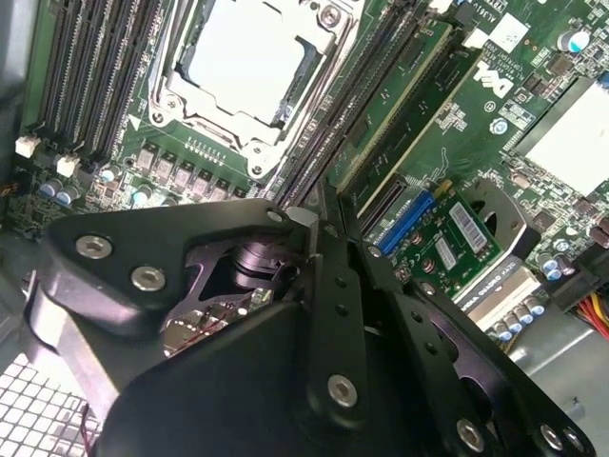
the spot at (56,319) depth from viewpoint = 7.0 cm
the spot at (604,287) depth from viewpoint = 20.7 cm
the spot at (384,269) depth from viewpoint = 12.5 cm
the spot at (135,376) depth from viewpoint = 6.5 cm
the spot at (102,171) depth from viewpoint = 20.2 cm
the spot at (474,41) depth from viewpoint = 14.9 cm
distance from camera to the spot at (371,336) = 9.5 cm
